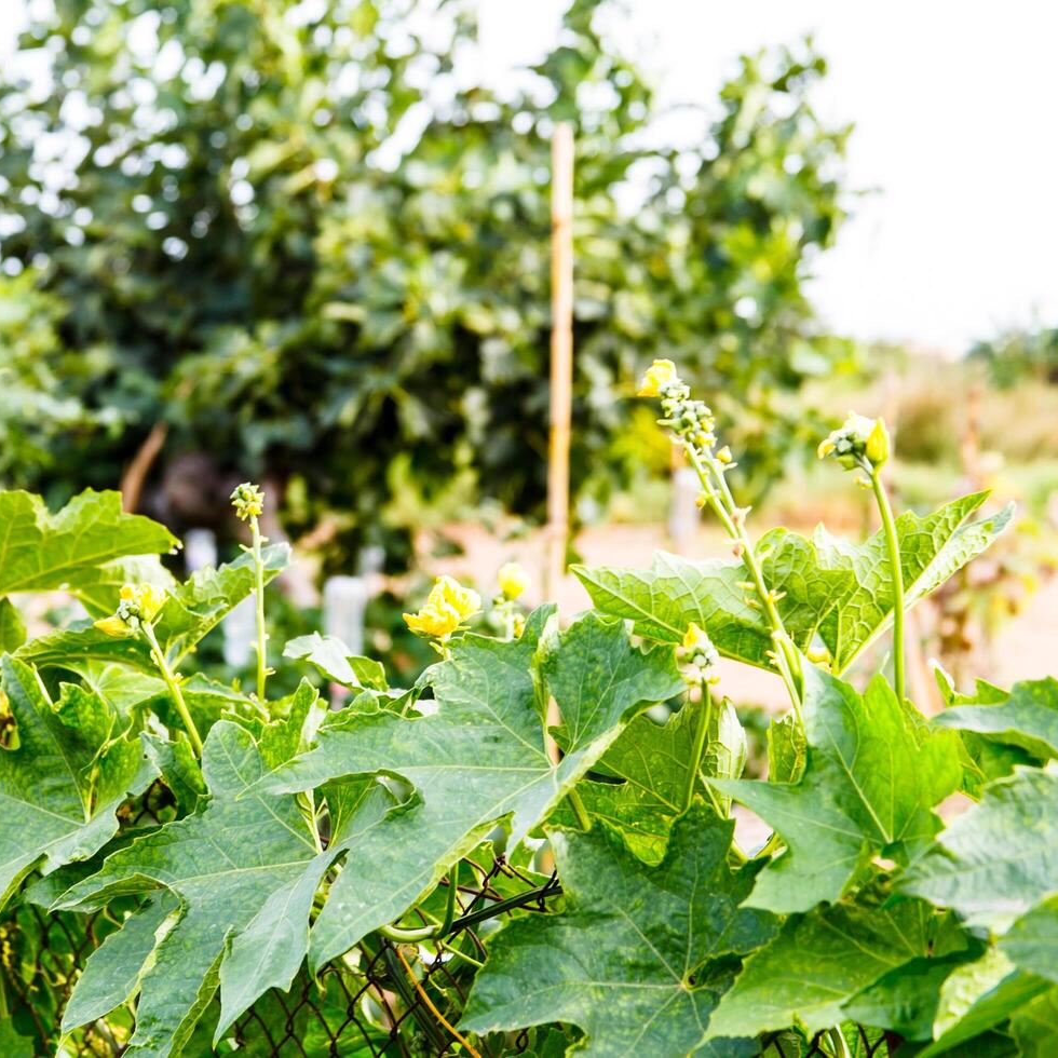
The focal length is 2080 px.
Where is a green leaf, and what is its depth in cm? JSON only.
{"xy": [798, 581], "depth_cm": 107.9}
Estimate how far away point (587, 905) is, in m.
1.022
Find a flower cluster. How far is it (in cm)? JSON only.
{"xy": [680, 408], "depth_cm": 103.4}
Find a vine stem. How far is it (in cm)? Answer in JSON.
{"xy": [750, 561], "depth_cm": 101.9}
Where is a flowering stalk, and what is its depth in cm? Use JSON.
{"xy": [722, 500], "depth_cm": 103.6}
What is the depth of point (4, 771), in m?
1.247
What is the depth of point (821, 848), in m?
0.952
